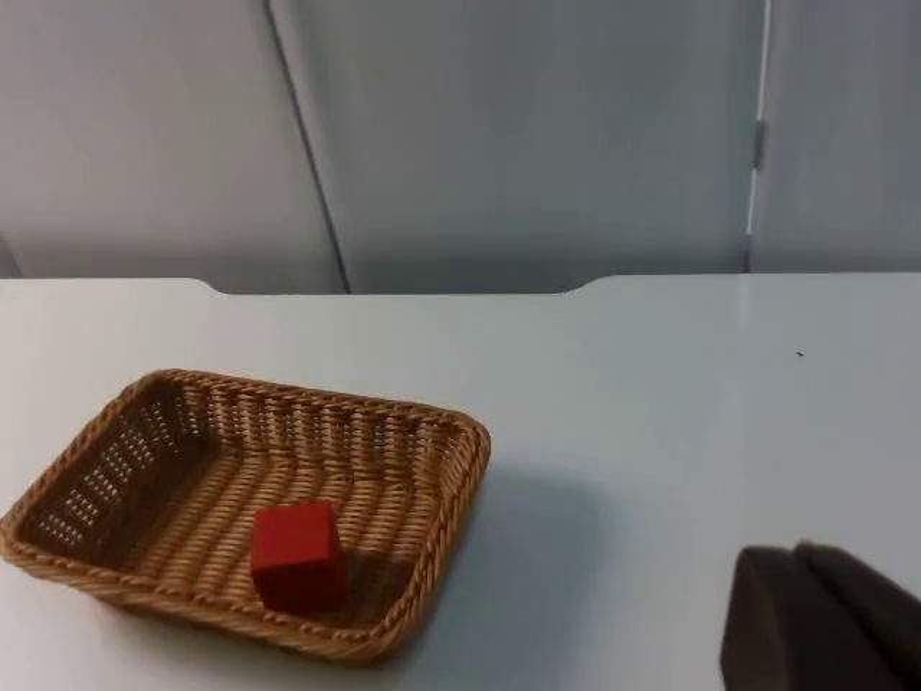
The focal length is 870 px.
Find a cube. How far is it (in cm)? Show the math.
Position in the image: (298, 553)
Endpoints: (251, 566), (341, 555)
Apparent span = sqrt((341 - 251)**2 + (566 - 555)**2) = 91 px
Actual span ~ 5.7 cm
Depth = focal length * actual span / apparent span = 870 * 5.7 / 91 = 54.5 cm
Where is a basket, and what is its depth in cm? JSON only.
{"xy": [189, 593], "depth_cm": 53.7}
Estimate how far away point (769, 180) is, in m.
0.78
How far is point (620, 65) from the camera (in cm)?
73.3
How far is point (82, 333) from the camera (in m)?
0.89
